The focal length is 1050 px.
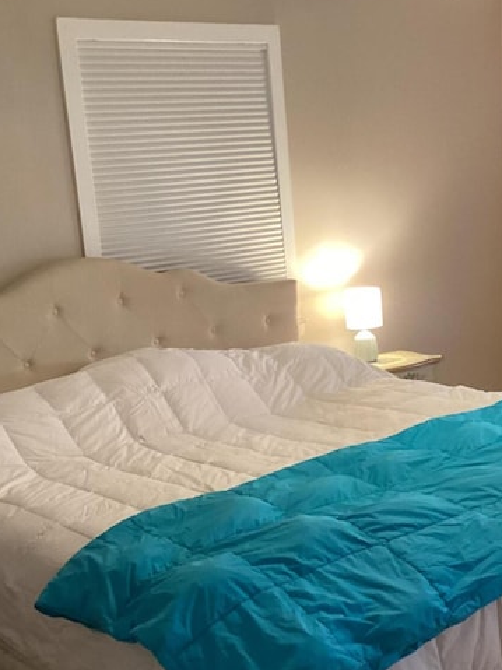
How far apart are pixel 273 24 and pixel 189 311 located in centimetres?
123

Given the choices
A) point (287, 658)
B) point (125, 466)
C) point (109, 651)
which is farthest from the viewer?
point (125, 466)

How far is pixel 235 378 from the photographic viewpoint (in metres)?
3.59

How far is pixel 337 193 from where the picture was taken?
4.54m

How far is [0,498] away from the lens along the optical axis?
2.74 meters

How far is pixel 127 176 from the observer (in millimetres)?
3901

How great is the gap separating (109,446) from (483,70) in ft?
9.58

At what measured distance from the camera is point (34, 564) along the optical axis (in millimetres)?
2351

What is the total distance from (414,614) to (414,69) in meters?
3.38

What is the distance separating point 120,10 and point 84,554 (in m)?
2.29

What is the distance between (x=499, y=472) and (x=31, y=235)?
1.93m

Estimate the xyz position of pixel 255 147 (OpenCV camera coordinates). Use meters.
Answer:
(0.02, -0.74, 4.26)

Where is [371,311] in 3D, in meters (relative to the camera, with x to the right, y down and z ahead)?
(0.50, -0.10, 4.35)

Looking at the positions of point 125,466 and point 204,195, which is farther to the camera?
point 204,195

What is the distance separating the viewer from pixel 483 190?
203 inches

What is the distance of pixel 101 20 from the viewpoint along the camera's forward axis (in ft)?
12.4

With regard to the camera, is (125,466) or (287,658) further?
(125,466)

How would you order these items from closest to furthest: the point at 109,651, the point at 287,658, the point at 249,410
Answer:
the point at 287,658
the point at 109,651
the point at 249,410

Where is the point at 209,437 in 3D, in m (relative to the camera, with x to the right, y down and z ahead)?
(-0.13, 0.32, 3.27)

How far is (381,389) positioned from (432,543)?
1.57 meters

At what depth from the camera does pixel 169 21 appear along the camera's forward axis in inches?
156

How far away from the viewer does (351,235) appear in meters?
4.60
